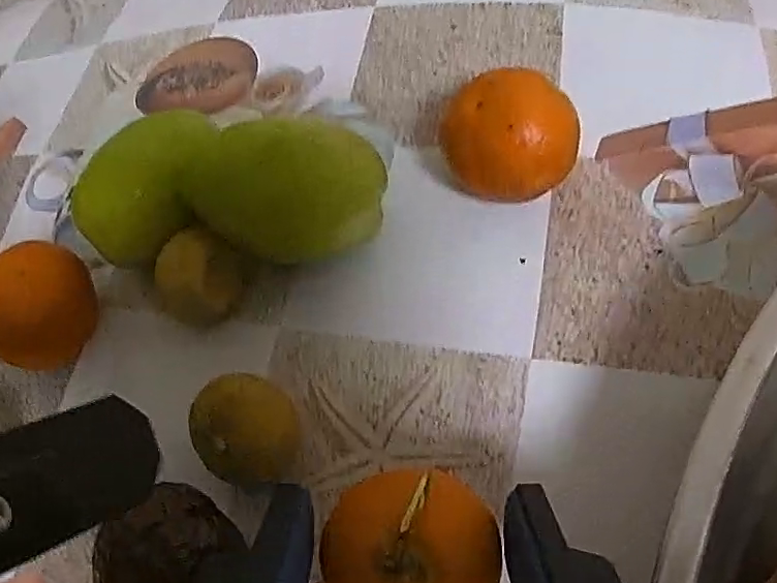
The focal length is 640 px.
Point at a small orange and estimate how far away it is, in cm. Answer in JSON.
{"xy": [510, 130], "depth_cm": 14.5}
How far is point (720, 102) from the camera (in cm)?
16.2
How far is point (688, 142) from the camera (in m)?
0.162
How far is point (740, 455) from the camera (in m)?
0.105
